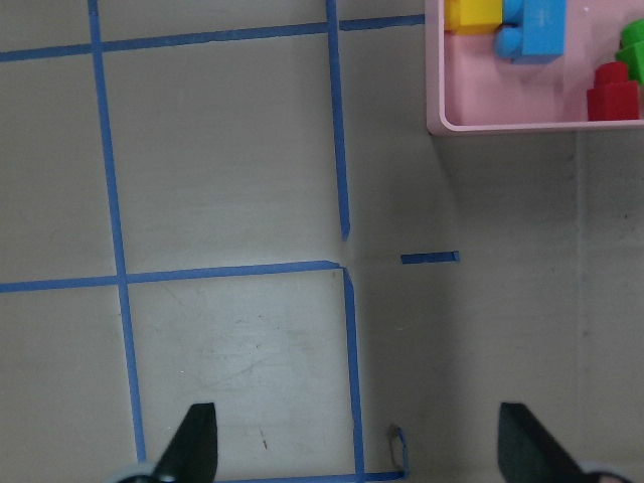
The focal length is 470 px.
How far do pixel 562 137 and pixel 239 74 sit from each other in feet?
1.09

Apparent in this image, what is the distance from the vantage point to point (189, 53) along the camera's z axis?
1.552 ft

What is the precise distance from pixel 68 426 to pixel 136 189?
0.28 meters

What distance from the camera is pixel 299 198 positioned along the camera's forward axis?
1.590 ft

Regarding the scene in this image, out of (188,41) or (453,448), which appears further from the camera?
(453,448)

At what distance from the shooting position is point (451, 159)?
1.561 feet

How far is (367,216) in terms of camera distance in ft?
1.59

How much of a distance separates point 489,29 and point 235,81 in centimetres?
25.3

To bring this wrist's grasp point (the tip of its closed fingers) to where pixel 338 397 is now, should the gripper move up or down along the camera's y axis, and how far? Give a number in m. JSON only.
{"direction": "down", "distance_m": 0.110}

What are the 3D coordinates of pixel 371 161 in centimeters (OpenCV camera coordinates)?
(4.8, -8.4, 47.8)

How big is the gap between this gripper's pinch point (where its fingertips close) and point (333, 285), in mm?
333

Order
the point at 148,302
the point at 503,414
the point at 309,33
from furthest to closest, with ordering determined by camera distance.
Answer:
the point at 148,302
the point at 309,33
the point at 503,414

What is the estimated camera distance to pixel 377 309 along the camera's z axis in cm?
49.4

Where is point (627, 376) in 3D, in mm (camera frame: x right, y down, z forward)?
(321, 141, 492)

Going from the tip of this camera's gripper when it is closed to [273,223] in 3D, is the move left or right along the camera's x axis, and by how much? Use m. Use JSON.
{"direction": "left", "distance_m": 0.066}

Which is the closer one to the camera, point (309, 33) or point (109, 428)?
point (309, 33)

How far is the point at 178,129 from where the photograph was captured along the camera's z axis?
0.48m

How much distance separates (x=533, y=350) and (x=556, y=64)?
0.29 metres

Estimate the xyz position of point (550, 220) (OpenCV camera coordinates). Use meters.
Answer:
(0.232, -0.023, 0.479)

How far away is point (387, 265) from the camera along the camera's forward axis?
0.49 m

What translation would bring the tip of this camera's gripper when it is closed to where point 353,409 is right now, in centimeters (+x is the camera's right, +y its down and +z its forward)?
(1.9, 12.2, 34.5)

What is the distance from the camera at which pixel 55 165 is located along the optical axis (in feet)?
1.60

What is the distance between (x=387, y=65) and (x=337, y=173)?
11.8 centimetres

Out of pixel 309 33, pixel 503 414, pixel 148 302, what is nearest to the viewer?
pixel 503 414

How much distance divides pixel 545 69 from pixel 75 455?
25.46 inches

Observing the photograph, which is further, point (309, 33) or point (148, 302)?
point (148, 302)

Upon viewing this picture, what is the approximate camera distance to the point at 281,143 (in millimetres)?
479
